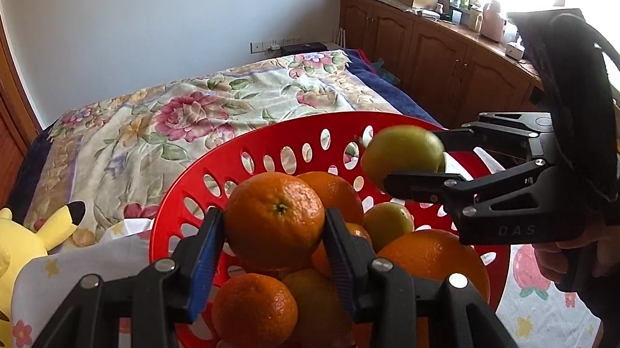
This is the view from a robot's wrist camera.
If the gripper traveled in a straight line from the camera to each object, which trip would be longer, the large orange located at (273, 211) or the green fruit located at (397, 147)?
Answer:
the green fruit
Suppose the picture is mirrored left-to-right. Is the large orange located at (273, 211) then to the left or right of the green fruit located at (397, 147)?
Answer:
right
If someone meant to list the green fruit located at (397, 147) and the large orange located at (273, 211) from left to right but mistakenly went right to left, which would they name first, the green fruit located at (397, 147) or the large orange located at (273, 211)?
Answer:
the green fruit
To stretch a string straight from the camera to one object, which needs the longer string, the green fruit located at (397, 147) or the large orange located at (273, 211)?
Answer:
the green fruit
